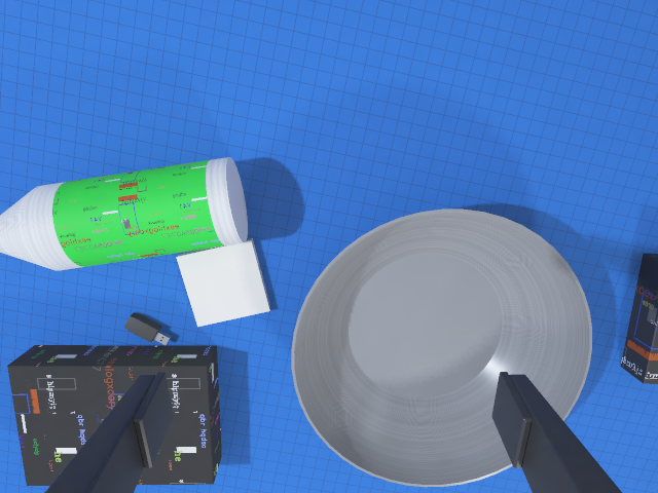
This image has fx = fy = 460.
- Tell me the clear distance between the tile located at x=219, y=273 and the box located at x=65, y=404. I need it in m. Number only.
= 0.022
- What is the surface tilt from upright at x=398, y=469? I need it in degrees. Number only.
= 23
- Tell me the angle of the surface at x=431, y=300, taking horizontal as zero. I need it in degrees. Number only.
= 0
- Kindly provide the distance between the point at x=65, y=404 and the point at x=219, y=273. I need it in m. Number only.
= 0.170
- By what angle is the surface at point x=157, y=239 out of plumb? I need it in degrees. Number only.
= 60
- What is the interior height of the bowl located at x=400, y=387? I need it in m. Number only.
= 0.059
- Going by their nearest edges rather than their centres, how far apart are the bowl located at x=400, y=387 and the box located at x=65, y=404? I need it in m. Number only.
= 0.076
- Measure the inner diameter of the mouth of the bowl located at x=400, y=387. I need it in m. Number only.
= 0.237
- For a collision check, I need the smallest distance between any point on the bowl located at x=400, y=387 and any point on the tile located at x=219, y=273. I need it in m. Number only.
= 0.044
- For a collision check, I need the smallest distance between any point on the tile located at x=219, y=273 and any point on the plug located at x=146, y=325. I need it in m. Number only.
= 0.028
